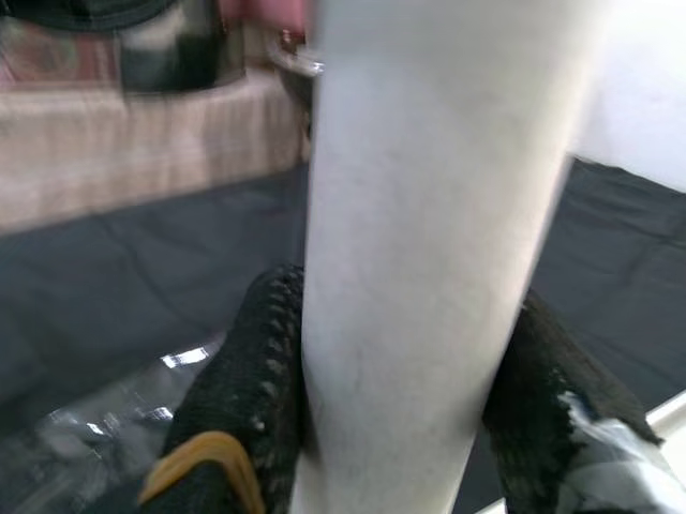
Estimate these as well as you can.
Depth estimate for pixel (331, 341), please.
6.3cm.
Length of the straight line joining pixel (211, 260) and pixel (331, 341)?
30.8cm.
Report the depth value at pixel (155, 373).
25.5cm.
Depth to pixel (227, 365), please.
6.0cm.
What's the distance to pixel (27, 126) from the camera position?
56.7cm.
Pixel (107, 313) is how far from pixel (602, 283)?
41.7cm.
